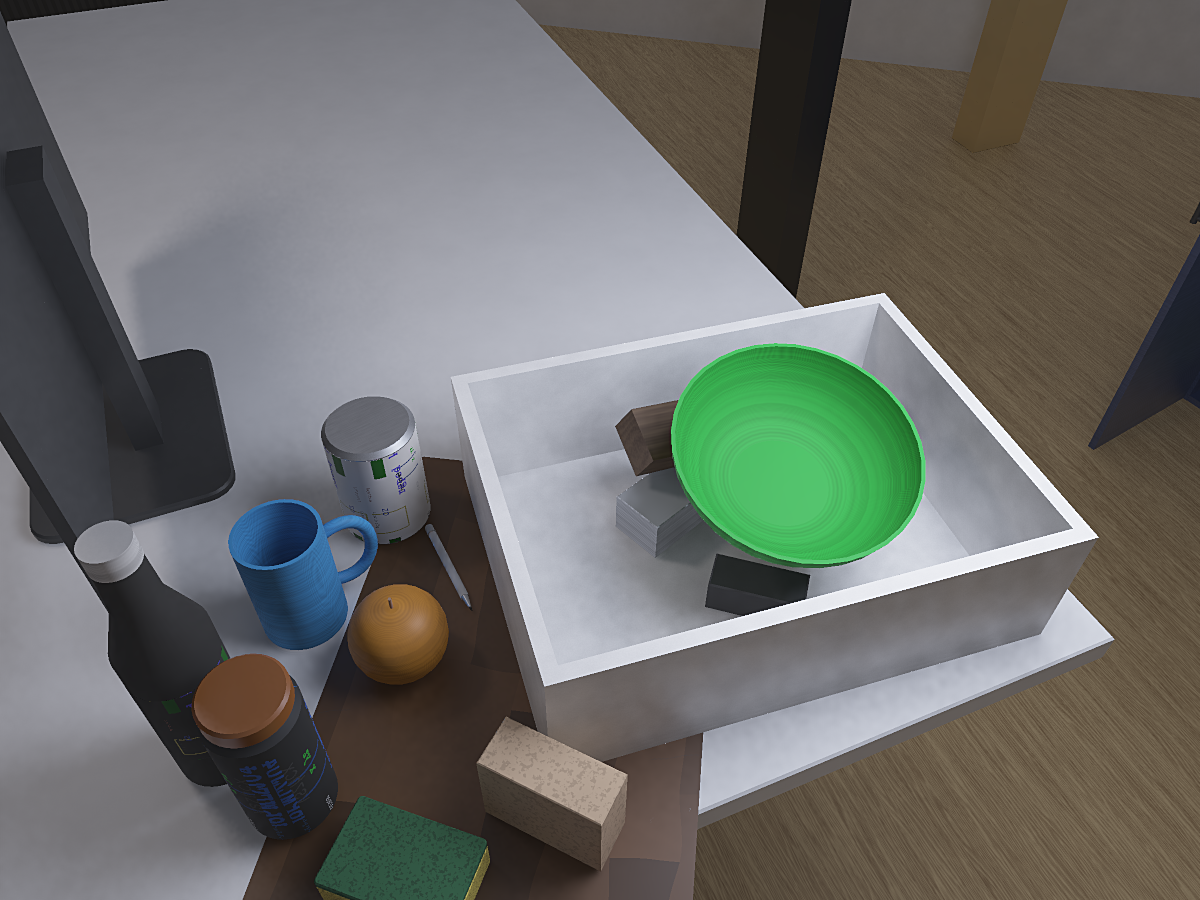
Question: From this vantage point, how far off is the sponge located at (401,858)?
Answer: roughly 0.587 m

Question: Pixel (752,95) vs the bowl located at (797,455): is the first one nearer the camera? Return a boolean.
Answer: false

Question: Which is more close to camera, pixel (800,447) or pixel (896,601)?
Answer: pixel (896,601)

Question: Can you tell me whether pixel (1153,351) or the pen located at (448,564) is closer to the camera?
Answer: the pen located at (448,564)

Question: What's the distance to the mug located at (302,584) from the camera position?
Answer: roughly 0.681 m

